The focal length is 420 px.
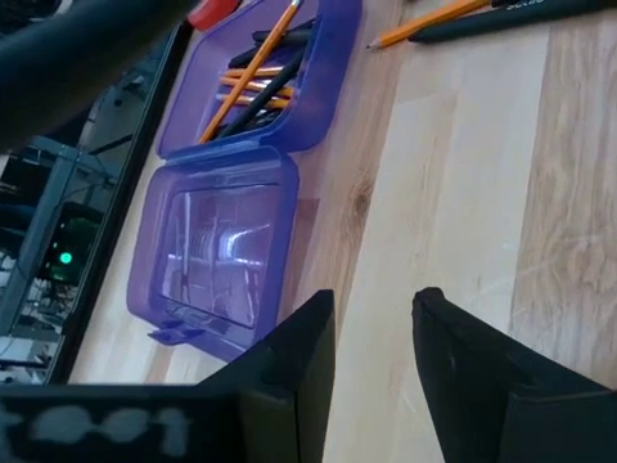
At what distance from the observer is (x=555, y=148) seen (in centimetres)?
16.9

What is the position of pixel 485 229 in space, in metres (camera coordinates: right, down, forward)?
(0.079, -0.001, 0.181)

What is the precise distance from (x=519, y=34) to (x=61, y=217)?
292.9 cm

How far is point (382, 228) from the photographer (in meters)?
0.225

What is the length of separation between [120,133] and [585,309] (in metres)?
3.748

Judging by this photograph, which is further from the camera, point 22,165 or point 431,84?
point 22,165

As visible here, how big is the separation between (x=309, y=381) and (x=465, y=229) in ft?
0.481

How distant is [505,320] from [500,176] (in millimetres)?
65

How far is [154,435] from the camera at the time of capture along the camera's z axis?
37 millimetres

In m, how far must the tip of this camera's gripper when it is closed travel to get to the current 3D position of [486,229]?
0.097

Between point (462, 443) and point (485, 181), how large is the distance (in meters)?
0.141

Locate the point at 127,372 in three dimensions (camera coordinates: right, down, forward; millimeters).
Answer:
(-166, 130, 394)

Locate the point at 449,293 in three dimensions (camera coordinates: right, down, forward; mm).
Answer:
(64, 28, 184)

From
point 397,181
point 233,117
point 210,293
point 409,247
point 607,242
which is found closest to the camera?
point 607,242

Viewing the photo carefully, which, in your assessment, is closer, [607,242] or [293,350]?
[293,350]

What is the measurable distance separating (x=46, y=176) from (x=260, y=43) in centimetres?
295.2

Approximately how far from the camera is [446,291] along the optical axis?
18.5cm

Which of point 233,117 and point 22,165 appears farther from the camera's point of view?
point 22,165

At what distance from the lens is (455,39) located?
230mm

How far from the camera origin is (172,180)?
403 mm

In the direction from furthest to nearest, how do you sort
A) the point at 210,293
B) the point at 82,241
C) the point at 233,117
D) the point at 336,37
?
the point at 82,241 > the point at 233,117 > the point at 210,293 > the point at 336,37

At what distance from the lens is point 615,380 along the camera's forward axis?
0.129 m

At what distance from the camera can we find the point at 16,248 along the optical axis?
8.967 feet

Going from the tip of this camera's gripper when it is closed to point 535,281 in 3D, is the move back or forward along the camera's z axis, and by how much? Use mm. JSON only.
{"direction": "forward", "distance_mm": 50}

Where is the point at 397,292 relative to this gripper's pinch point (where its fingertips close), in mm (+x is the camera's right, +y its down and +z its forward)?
(27, 10, 96)

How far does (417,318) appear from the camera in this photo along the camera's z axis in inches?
3.84

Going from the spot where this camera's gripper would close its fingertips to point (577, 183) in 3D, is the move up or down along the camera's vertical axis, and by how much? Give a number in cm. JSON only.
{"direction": "up", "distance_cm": 3.9}
